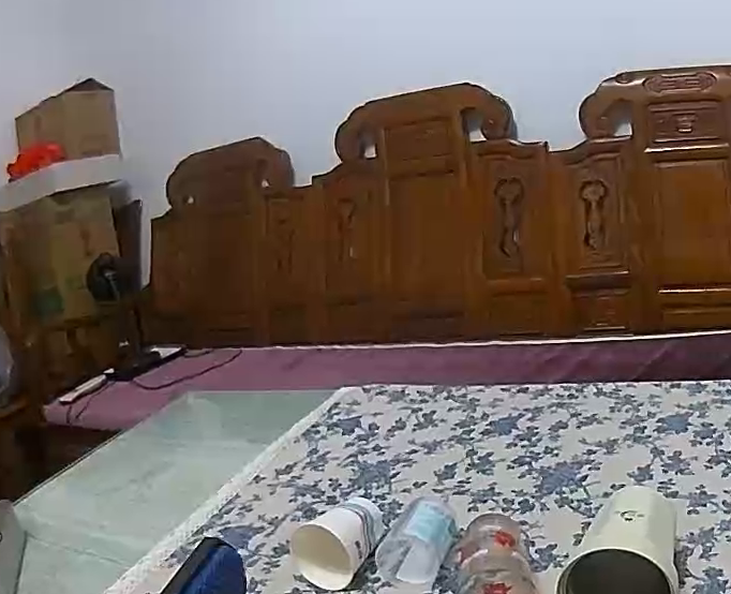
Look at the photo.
Between the spot at pixel [371, 92] and the spot at pixel [159, 456], the one that comes first in depth is the spot at pixel [159, 456].
The segment joining the spot at pixel [159, 456] and the spot at pixel [371, 92] has a length of 1.25m.
In terms of distance to the camera, between the spot at pixel [662, 484] and the spot at pixel [516, 54] the larger belongs to the spot at pixel [516, 54].
